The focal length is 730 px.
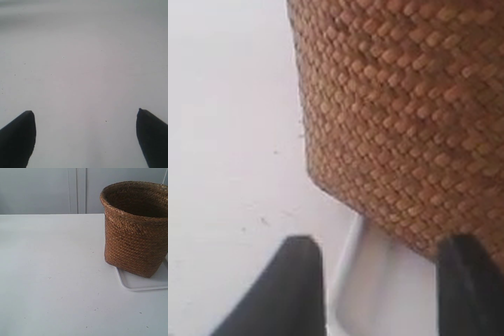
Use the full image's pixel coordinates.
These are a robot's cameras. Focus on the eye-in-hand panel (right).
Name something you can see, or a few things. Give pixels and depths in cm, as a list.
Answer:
- basket (491, 39): 27.3 cm

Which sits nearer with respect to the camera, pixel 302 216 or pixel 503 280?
pixel 503 280

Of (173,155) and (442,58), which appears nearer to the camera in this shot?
(442,58)

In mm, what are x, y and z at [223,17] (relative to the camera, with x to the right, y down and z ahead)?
(-112, -150, 725)

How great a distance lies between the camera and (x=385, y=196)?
0.357 metres

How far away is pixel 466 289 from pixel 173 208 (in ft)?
1.241

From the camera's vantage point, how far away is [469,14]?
27.0 cm

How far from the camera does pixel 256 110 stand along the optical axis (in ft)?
1.823

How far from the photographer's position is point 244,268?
0.406 m

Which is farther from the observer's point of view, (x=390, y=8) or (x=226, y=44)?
(x=226, y=44)

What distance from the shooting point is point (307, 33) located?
33.7 cm

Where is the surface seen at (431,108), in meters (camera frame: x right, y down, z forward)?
(0.040, -0.025, 0.304)

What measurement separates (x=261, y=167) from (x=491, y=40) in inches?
9.65

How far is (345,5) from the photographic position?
297 millimetres

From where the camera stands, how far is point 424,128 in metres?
0.313

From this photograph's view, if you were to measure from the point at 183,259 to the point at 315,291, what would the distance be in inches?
12.64

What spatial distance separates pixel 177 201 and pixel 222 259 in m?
0.068

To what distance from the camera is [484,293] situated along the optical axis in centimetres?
9.7
